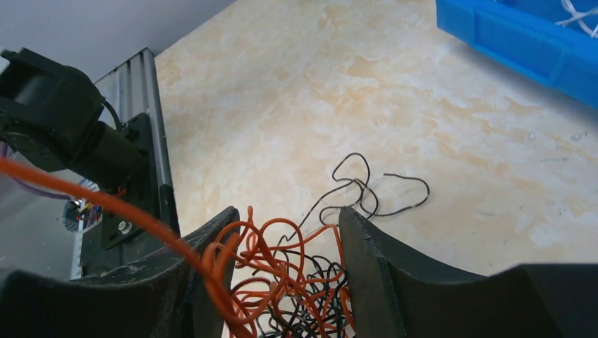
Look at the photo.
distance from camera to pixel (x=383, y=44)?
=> 32.4 centimeters
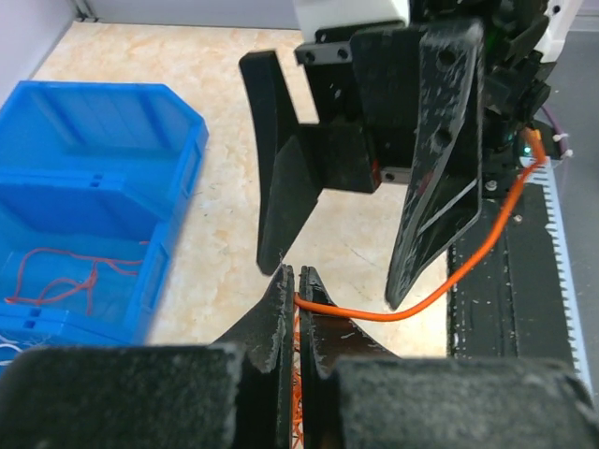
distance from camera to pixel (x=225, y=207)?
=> 53.6 centimeters
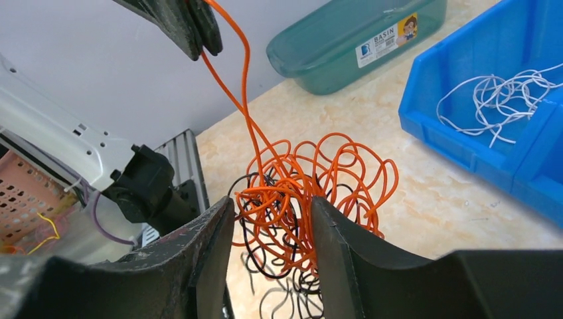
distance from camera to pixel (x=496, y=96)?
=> 34.7 centimeters
